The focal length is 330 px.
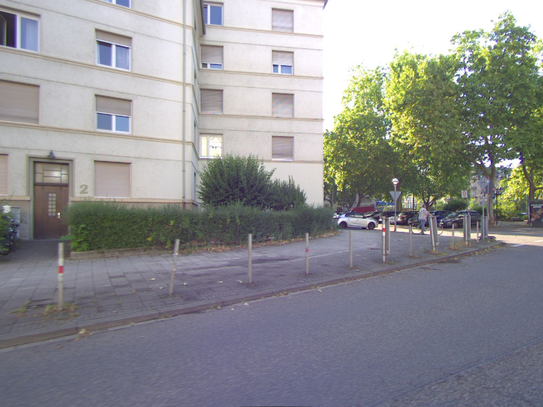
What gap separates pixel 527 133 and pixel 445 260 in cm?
2610

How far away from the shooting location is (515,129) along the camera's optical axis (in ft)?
88.6

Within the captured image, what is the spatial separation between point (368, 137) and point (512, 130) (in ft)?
68.5

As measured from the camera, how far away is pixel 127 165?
54.6 feet

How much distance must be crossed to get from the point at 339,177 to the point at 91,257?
46.1 metres

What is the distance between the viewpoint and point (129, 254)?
9.72 metres

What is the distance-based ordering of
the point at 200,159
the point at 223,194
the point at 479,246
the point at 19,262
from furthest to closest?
the point at 200,159
the point at 223,194
the point at 479,246
the point at 19,262

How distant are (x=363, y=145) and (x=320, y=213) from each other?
3209cm

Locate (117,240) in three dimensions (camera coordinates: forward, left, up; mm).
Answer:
(9867, 4513, -1045)

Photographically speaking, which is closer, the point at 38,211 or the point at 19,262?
the point at 19,262

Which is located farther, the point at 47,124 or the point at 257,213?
the point at 47,124

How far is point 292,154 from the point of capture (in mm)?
24301

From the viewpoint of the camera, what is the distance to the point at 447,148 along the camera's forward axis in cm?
2909

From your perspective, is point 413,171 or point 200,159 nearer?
point 200,159

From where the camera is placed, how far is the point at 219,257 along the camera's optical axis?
31.1ft

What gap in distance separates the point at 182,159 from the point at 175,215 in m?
7.46

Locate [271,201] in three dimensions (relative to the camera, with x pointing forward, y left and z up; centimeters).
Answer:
(1587, -1, 8)

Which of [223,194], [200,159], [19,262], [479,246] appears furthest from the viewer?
[200,159]

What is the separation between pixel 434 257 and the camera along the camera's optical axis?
9.93 meters

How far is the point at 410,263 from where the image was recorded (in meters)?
8.94

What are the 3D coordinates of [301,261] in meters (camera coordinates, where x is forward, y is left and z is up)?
(8.63, -0.79, -1.45)

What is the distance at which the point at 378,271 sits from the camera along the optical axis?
7828mm

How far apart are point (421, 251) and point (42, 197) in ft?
51.8
